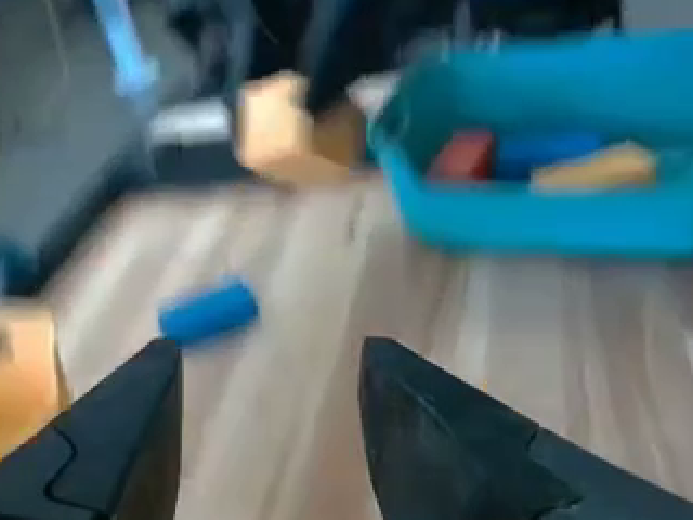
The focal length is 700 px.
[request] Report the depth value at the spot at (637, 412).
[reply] Around 331 mm
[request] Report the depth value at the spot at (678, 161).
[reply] Around 481 mm
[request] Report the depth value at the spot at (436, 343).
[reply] Around 390 mm
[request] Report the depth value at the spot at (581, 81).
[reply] Around 494 mm
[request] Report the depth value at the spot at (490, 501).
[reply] Around 71 mm
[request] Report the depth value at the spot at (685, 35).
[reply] Around 458 mm
